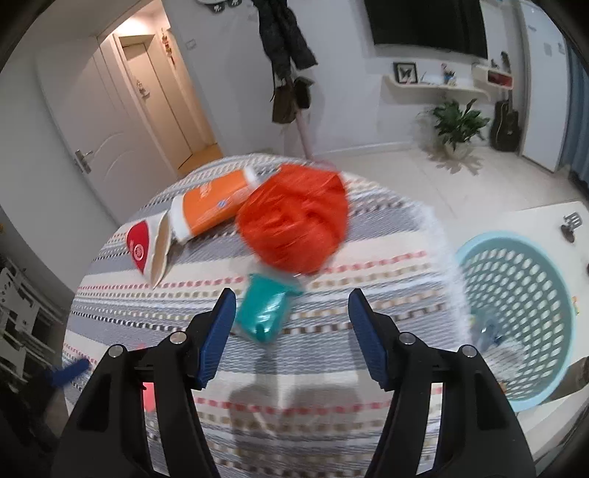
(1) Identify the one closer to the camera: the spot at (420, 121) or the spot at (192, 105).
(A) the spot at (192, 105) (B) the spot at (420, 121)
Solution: B
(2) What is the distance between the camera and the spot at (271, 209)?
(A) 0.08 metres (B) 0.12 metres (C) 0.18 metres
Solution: C
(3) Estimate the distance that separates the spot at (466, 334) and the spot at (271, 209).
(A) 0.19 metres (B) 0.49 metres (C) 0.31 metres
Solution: A
